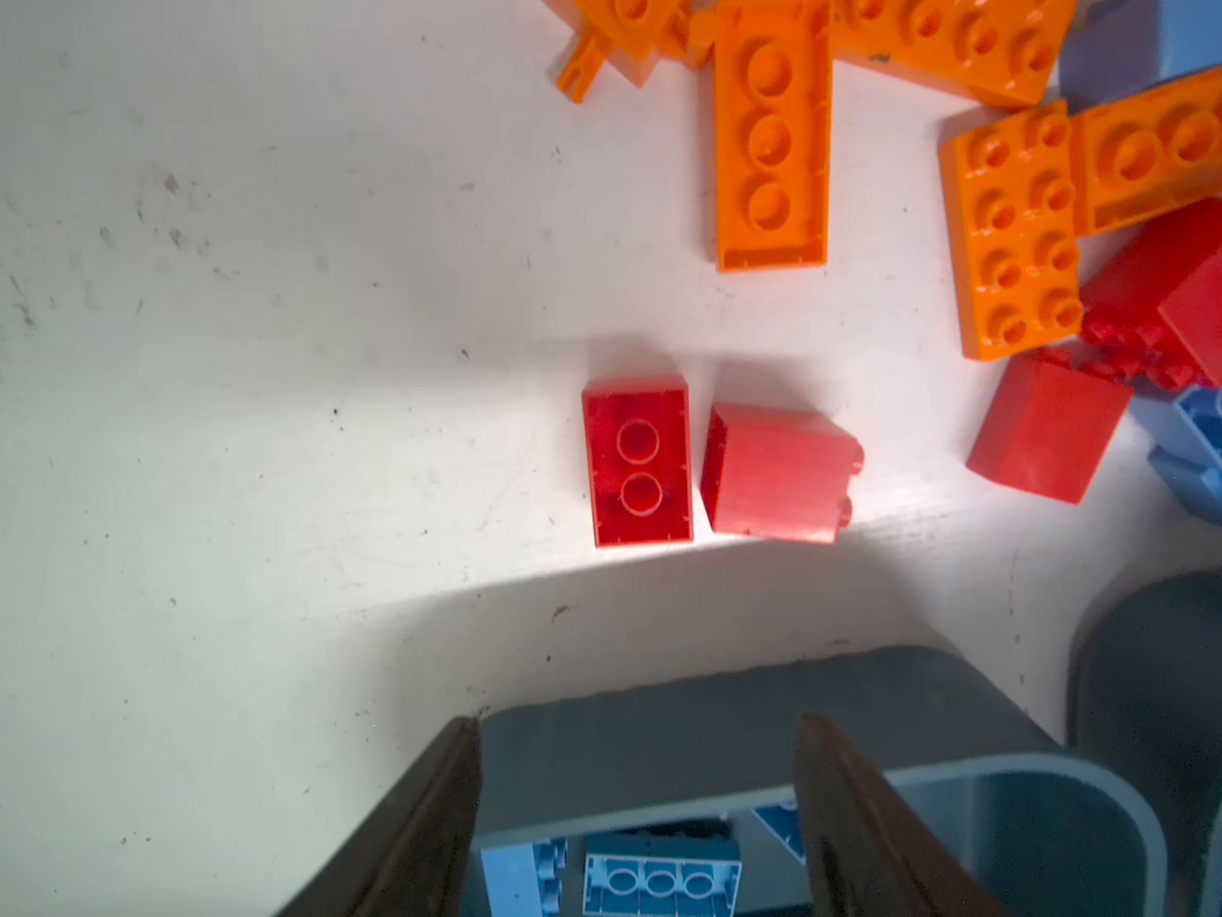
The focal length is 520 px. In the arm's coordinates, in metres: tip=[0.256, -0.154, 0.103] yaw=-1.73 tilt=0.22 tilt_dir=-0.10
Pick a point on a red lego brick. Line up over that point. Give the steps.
Red lego brick: pixel (635, 412)
Where the gripper would land: (642, 531)
Error right in the image ≈ -0.002 m
Error up in the image ≈ 0.045 m
Image right, in the arm's axes = (cos(yaw), sin(yaw)) = (cos(-1.73), sin(-1.73)) = (-0.159, -0.987)
Image up, in the arm's axes = (-sin(yaw), cos(yaw)) = (0.987, -0.159)
Move = error right * image right + error up * image up = -0.002 * (-0.159, -0.987) + 0.045 * (0.987, -0.159) = (0.045, -0.005) m
New position = tip + move = (0.256, -0.154) + (0.045, -0.005) = (0.301, -0.159) m
Length of the move = sqrt(0.045^2 + (-0.005)^2) = 0.045 m
Lined up before moving (within 0.02 m)? 0.045 >= 0.02, so no
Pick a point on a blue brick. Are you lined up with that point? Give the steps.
Blue brick: pixel (670, 876)
Where the gripper would land: (642, 531)
Error right in the image ≈ 0.011 m
Error up in the image ≈ -0.140 m
Image right, in the arm's axes = (cos(yaw), sin(yaw)) = (cos(-1.73), sin(-1.73)) = (-0.159, -0.987)
Image up, in the arm's axes = (-sin(yaw), cos(yaw)) = (0.987, -0.159)
Move = error right * image right + error up * image up = 0.011 * (-0.159, -0.987) + (-0.140) * (0.987, -0.159) = (-0.140, 0.011) m
New position = tip + move = (0.256, -0.154) + (-0.140, 0.011) = (0.116, -0.143) m
Length of the move = sqrt((-0.140)^2 + 0.011^2) = 0.140 m
Lined up (within 0.02 m)? 0.140 >= 0.02, so no
